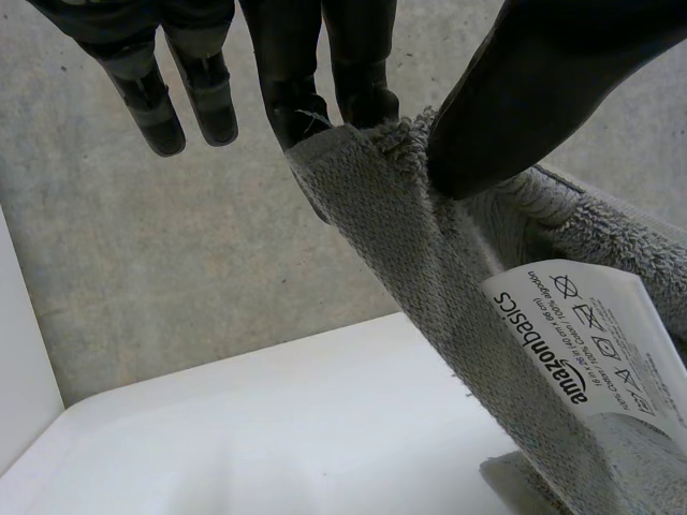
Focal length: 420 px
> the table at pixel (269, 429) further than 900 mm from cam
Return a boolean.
False
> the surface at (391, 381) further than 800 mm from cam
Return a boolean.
False
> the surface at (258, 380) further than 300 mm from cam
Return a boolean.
True
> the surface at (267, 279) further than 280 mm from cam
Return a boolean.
True
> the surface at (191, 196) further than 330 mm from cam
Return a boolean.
True
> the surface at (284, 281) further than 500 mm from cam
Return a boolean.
True
